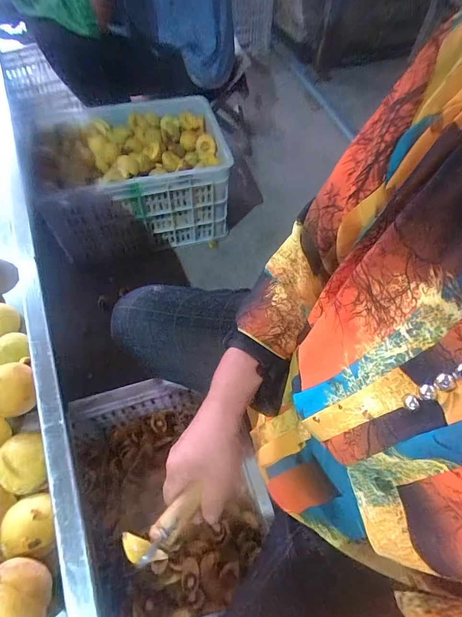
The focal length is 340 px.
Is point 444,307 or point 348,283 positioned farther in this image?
point 348,283

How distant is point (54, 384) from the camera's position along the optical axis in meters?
0.388

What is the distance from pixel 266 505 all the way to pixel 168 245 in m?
0.767

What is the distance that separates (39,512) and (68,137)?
0.846m

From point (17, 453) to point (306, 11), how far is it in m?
2.002

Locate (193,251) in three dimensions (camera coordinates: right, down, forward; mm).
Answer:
(-116, -178, 1058)

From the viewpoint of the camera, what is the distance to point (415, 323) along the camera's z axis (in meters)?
0.215

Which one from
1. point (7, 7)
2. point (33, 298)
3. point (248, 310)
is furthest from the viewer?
point (7, 7)

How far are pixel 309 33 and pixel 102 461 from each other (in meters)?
1.894

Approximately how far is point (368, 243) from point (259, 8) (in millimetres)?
1741

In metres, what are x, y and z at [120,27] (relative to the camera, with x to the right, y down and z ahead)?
(-0.256, -0.649, 0.782)

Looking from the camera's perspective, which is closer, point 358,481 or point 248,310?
point 358,481

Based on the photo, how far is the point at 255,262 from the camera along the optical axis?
1065 mm

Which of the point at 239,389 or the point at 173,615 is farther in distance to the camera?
the point at 173,615

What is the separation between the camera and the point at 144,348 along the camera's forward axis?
459 millimetres

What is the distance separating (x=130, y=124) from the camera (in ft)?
3.002

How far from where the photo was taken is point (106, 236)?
3.103 feet

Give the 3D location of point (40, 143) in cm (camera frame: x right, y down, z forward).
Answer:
(-45.8, -39.6, 81.0)

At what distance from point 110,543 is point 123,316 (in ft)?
1.331

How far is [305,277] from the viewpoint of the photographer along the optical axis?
0.346m

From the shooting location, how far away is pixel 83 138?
0.858 m

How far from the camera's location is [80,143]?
852 mm

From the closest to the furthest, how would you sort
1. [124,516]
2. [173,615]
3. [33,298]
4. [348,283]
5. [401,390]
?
[401,390] < [348,283] < [33,298] < [173,615] < [124,516]
